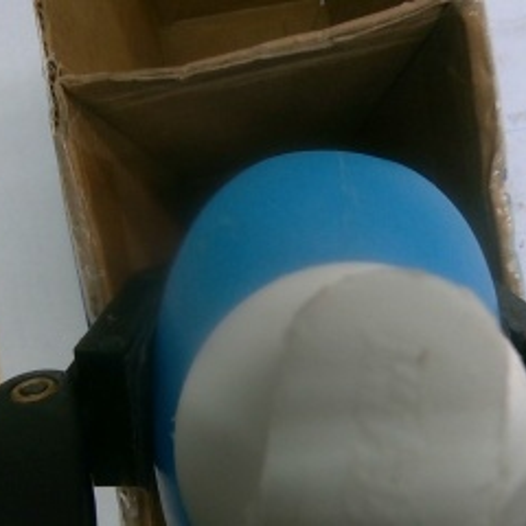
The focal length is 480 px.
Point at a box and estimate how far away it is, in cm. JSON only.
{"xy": [202, 84], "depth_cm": 12.4}
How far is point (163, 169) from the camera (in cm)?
20.7
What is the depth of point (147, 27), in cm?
24.2
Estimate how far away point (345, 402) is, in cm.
5.7
